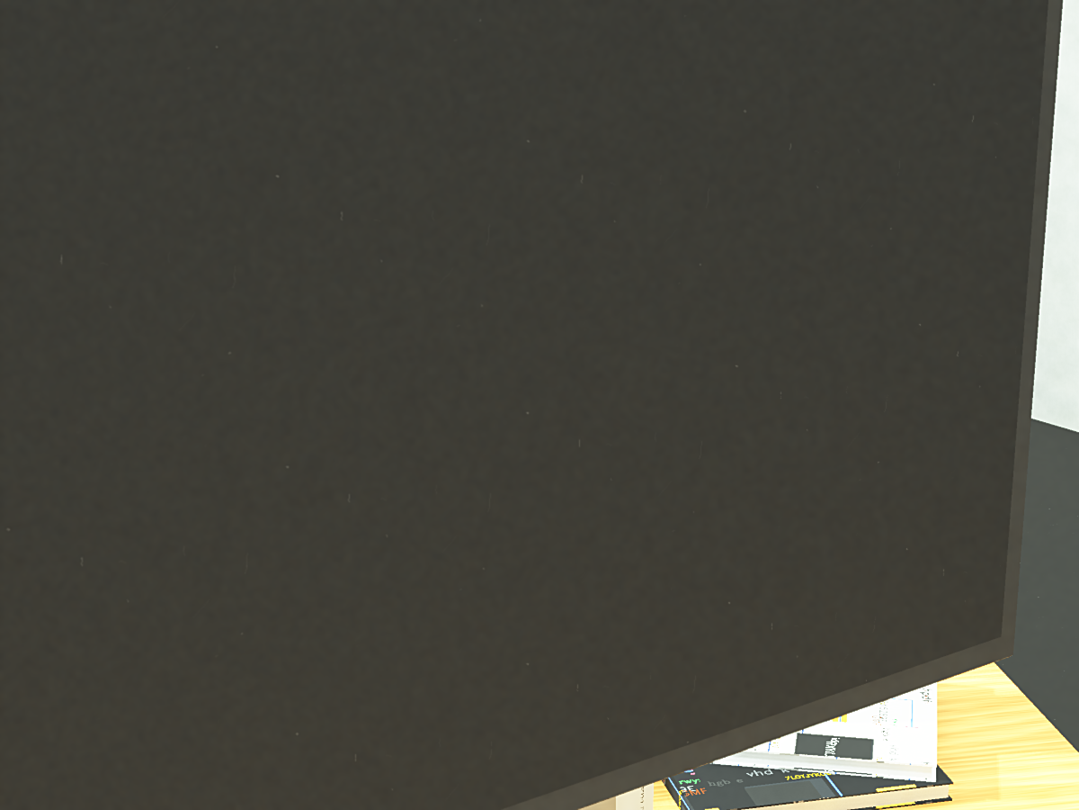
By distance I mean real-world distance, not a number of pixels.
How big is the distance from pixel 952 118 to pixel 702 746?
0.256 m

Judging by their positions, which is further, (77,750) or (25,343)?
(77,750)

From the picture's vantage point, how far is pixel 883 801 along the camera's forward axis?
1089 mm

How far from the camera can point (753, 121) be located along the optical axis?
2.517 feet

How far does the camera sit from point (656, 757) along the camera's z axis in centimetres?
82.0

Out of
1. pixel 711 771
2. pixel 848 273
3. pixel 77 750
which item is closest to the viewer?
pixel 77 750

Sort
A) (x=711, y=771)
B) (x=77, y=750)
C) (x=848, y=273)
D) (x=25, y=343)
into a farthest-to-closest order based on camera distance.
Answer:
(x=711, y=771) → (x=848, y=273) → (x=77, y=750) → (x=25, y=343)

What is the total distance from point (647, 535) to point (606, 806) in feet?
0.796

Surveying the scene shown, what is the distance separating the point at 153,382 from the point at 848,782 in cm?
55.2

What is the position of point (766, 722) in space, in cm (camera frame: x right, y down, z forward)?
(8.8, 12.3, 85.1)

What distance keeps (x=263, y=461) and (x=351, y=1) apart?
0.144m

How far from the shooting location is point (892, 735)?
1.121m

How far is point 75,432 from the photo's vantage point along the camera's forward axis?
0.642 meters

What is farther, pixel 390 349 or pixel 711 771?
pixel 711 771

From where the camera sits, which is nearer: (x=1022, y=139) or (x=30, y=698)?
(x=30, y=698)

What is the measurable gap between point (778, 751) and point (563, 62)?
49.9cm

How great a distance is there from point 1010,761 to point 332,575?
1.785 ft

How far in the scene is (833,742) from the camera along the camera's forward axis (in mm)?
1114

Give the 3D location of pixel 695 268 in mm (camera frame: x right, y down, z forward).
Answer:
(55, -48, 769)

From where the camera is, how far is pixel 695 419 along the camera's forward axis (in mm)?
787

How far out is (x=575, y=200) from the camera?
28.71 inches

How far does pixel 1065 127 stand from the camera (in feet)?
14.062

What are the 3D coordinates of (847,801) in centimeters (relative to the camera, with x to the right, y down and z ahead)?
(15.3, 19.6, 108.4)
